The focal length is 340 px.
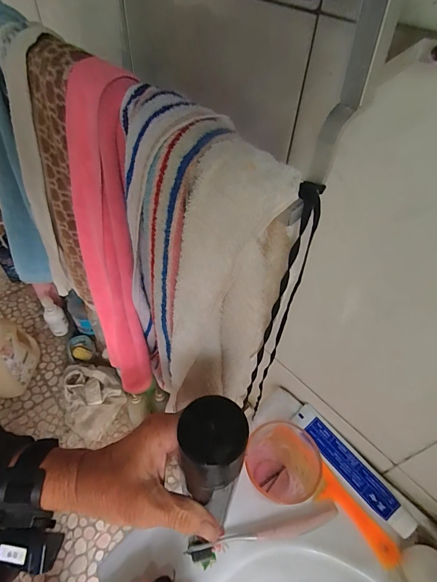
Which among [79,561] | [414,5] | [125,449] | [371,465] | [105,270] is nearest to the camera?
[414,5]

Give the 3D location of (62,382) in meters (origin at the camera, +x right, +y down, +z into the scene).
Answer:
(-0.591, 0.348, 1.281)

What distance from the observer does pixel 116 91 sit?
260mm

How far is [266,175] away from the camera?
0.646ft

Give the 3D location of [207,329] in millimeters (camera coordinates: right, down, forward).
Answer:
(-10, 33, 292)

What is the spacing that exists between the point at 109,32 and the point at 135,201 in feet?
1.531

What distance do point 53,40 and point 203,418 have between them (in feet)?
1.173

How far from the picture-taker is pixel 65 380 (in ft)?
4.173

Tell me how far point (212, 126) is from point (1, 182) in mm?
419

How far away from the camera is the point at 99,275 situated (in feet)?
1.301

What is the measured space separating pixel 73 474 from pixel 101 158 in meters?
0.278

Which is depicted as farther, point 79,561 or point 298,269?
point 79,561

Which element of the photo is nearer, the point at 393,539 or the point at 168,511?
the point at 168,511

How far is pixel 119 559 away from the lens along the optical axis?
393mm

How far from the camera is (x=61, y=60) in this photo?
0.979 feet

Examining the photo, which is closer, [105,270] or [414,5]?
[414,5]

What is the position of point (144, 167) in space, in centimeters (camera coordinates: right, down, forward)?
(-5.4, -9.0, 24.5)

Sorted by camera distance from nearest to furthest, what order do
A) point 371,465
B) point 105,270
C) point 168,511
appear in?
point 168,511, point 105,270, point 371,465

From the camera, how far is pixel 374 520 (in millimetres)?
418

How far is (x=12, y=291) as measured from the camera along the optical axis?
1.643 meters

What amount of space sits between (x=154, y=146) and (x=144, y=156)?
1.2 centimetres

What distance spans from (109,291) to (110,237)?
0.080 metres

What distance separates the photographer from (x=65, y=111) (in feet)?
1.025
